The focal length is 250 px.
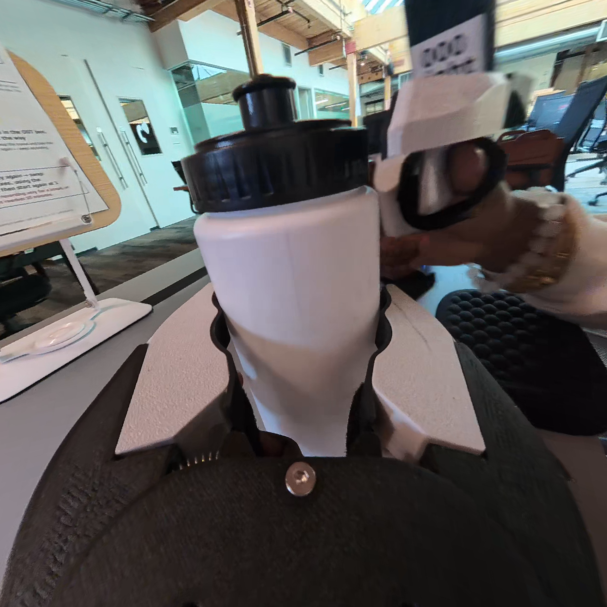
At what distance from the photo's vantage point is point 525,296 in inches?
8.31

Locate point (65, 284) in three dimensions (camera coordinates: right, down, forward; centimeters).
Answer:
(-264.7, -21.3, 283.3)

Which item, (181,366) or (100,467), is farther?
(181,366)

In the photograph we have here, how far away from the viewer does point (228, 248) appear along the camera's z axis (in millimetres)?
78

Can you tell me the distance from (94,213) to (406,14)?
0.456m

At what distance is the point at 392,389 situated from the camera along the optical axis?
71 millimetres

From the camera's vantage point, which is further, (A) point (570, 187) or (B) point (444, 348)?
(A) point (570, 187)

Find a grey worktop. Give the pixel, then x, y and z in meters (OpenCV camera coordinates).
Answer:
[49,420], at (-0.263, 0.121, 0.264)

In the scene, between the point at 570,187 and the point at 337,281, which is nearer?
the point at 337,281

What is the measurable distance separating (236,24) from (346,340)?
7.314m

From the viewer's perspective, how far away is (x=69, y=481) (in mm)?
53

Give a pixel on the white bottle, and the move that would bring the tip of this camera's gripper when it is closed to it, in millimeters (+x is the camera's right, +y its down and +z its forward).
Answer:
(292,279), offset (-3, 2, -64)

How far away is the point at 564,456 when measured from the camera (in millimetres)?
171

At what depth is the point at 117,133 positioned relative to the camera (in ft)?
13.150

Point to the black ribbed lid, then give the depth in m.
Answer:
(276, 170), 0.068 m

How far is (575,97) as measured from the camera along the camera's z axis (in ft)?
5.223

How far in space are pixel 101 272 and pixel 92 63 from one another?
3.192 m

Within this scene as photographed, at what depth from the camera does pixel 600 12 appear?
422.1 cm

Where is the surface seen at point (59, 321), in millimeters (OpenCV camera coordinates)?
(-435, 32, 454)

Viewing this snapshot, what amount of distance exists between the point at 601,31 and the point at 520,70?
115.9 centimetres

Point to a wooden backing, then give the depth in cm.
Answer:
(58, 120), 37.1 cm
